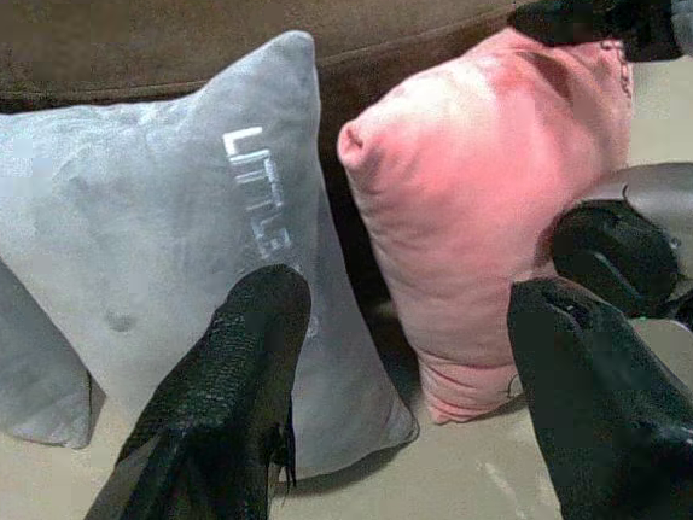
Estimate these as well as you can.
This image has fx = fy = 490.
Input: Note to self: check how much farther the surface at (12, 392) is from the camera than the surface at (35, 5). Use m. Tell me briefly.
Output: About 0.155 m.
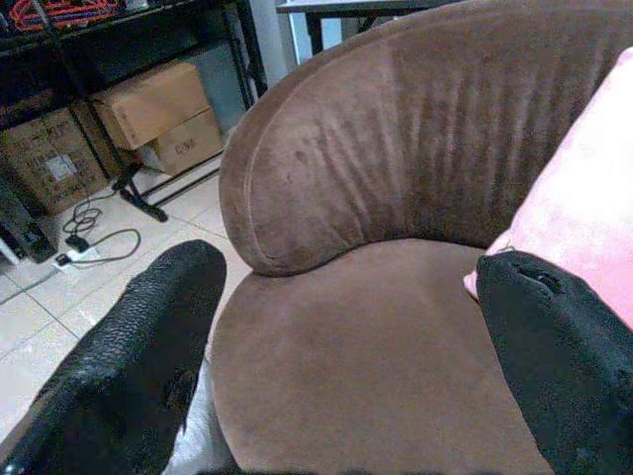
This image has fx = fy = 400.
Input: Note to self: check how much farther the surface at (111, 266) is from the camera than the surface at (354, 170). Use m. Tell me briefly.
Output: About 0.776 m.
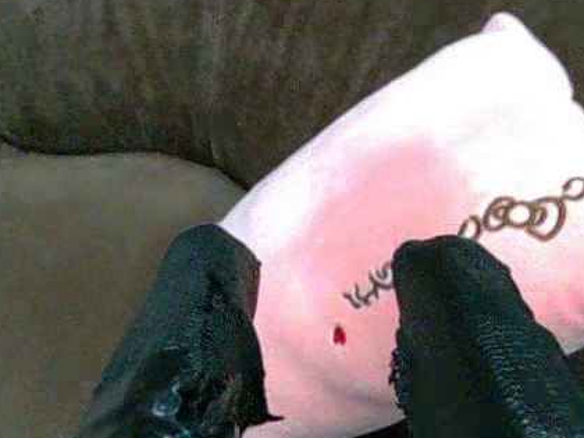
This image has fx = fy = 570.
Input: Note to self: check how much farther the surface at (75, 132) is from the camera than the pillow at (460, 174). Use m. Tell me briefly.
Output: About 0.379 m.
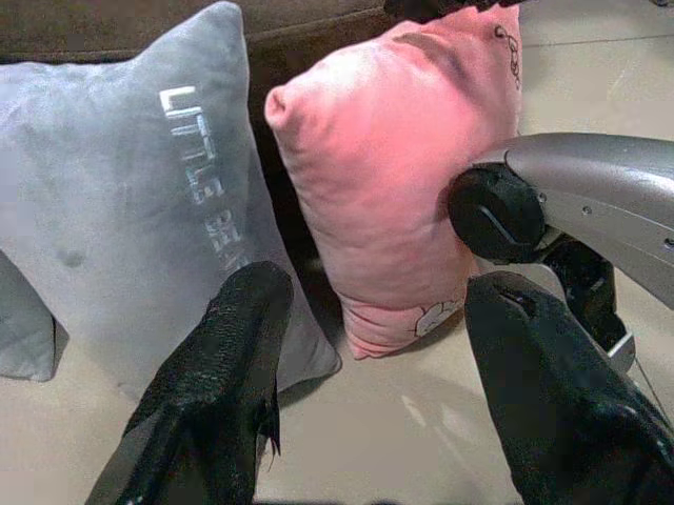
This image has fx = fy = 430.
Input: Note to self: check how much farther the pink pillow at (390, 158) is from the camera than the surface at (81, 99). Use m. Tell me briefly.
Output: About 0.087 m.
